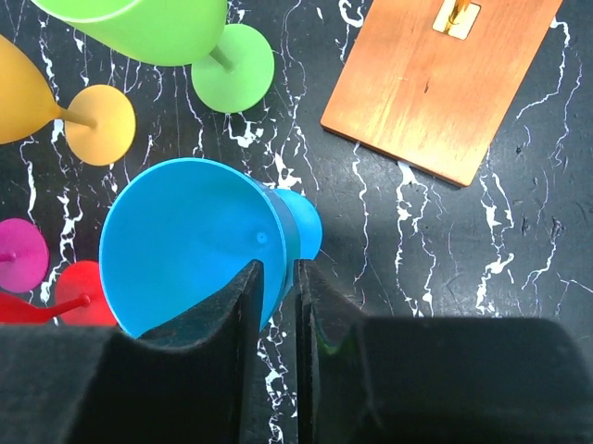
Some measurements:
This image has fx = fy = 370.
Say whether the surface at 378,84 is located less than 5 inches from the camera that shot this. Reply YES or NO. -> NO
Find the distance between the surface at 183,155 and the camera. (Unit: inches) Just the number. -> 12.7
Give me the range from the camera to the surface at 510,191. (Unit: inches) Just the number. -> 10.8
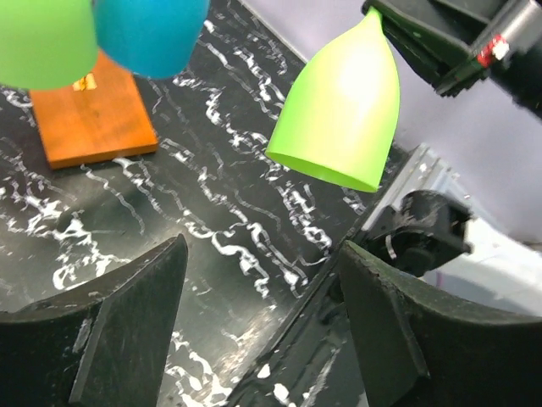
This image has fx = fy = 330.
Say whether the surface at 525,175 is located less than 10 inches from the camera that shot this. Reply YES or NO. -> NO
Find the distance between the surface at 76,259 and the camera. (Unit: inches) Just the number. -> 13.5
Give me the range from the camera to the surface at 421,23. (Unit: inches) Just the number. -> 8.6
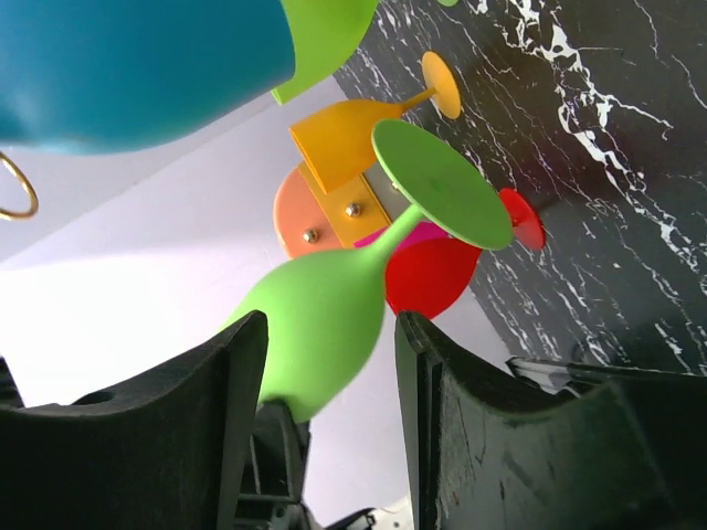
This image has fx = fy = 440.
Say whether the surface at 456,389 is located less than 1.4 inches from the camera that shot this. Reply YES or NO. -> NO
Find the distance between the surface at 211,477 and the camera. (Unit: inches) Just the number. -> 3.4
Give me the range from the camera to the surface at 403,171. (Unit: inches) Just the number. -> 6.9
